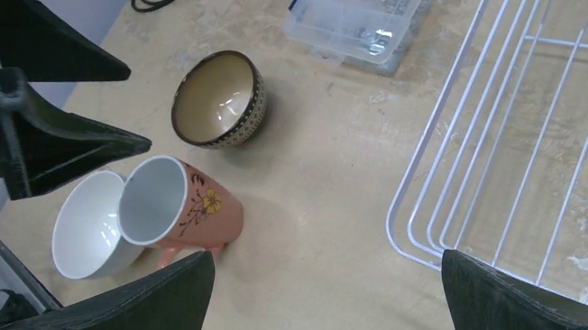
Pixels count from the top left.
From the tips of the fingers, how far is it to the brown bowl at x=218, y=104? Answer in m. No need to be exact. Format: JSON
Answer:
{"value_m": 0.36}
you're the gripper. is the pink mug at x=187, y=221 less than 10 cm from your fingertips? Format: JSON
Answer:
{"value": false}
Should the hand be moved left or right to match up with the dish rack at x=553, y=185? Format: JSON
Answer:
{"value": "right"}
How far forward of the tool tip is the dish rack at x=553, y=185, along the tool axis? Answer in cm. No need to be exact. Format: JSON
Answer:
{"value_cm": 13}
